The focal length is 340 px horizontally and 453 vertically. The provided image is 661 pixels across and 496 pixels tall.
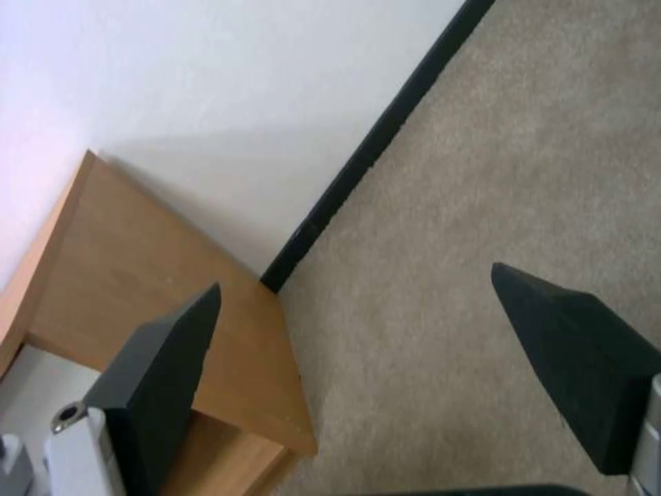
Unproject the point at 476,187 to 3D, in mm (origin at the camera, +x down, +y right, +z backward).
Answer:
(-79, 247, -567)

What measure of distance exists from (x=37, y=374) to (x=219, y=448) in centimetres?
36.4

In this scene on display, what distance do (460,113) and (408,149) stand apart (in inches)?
4.37

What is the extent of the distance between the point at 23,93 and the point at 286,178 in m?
0.42

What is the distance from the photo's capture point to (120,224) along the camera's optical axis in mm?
494

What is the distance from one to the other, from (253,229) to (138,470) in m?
0.66

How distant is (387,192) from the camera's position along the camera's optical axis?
0.69 m

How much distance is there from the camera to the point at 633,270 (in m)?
0.39

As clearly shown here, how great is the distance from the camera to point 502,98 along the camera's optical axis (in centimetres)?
60.0

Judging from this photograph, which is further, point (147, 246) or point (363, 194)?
point (363, 194)

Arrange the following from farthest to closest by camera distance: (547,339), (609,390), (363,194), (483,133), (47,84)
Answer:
1. (363,194)
2. (483,133)
3. (47,84)
4. (547,339)
5. (609,390)

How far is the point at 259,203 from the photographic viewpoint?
2.306 ft

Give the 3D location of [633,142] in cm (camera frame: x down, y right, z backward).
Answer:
(-10.6, 40.3, -44.0)

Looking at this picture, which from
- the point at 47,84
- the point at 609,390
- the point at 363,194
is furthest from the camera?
the point at 363,194

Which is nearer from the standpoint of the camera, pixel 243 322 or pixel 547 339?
pixel 547 339

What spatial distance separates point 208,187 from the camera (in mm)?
649

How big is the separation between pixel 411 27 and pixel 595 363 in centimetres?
68.3

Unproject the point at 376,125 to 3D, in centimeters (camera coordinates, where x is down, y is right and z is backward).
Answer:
(-19.8, 9.7, -72.0)

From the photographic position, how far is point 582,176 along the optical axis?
0.47 metres

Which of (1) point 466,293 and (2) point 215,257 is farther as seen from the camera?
(2) point 215,257

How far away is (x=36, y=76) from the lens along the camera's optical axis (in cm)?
48.6

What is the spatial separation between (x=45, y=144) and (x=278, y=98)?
0.38 metres

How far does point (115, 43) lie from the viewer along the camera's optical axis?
1.647 ft
